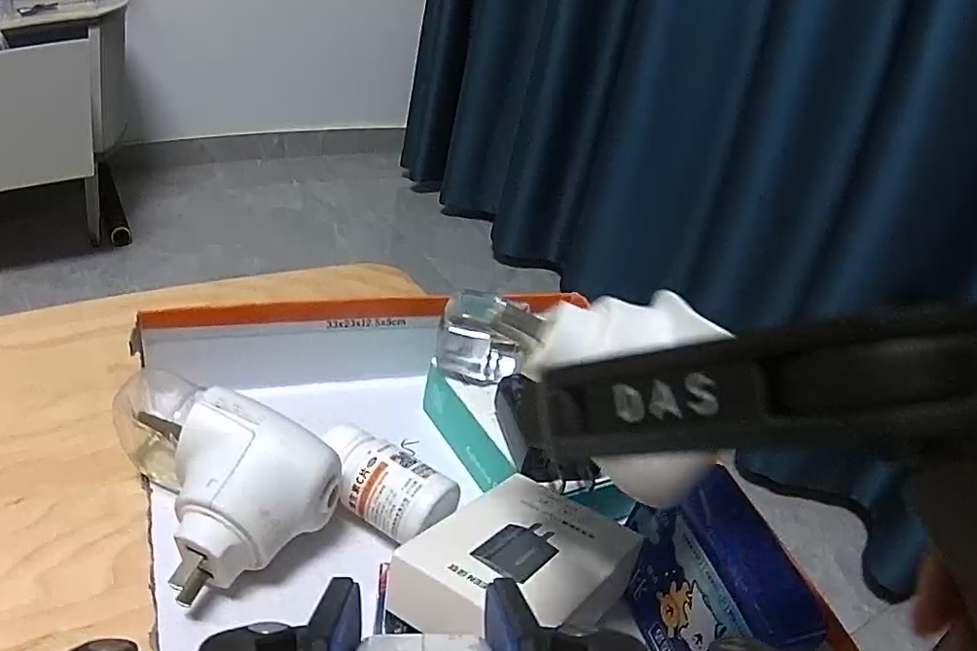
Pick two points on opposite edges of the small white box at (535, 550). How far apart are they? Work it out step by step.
True size ≈ 8.3 cm
Endpoints: (390, 563), (640, 542)
Size in the image = √((640 - 390)² + (563 - 542)²) = 251 px
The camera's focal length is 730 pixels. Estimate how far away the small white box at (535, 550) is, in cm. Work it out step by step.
Depth = focal length × true size / size in the image = 730 × 8.3 / 251 = 24.1 cm
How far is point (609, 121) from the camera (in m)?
1.030
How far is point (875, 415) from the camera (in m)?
0.092
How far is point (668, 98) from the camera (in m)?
0.938
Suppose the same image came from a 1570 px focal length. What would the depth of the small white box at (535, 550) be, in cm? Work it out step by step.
Depth = focal length × true size / size in the image = 1570 × 8.3 / 251 = 51.9 cm
